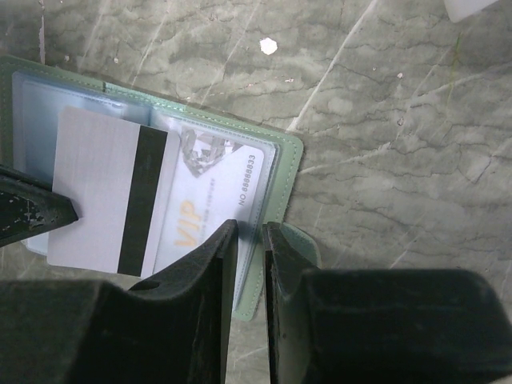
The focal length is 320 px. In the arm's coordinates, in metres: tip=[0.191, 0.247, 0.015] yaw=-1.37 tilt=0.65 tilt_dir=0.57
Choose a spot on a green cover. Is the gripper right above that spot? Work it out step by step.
Green cover: at (290, 146)
Spot straight below the gripper: (257, 222)
Offset right in the image ≈ 0.014 m
Offset up in the image ≈ 0.038 m
Image right, in the arm's axes = (cos(yaw), sin(yaw)) = (cos(-1.37), sin(-1.37)) = (0.199, -0.980)
Image up, in the arm's axes = (-sin(yaw), cos(yaw)) = (0.980, 0.199)
Move = offset right × image right + offset up × image up = 0.014 × (0.199, -0.980) + 0.038 × (0.980, 0.199) = (0.040, -0.006) m
New position = tip + move = (0.191, 0.247) + (0.040, -0.006) = (0.231, 0.241) m
Distance to move = √(0.040² + (-0.006)²) = 0.040 m
Lined up (within 0.02 m)? 0.040 ≥ 0.02, so no
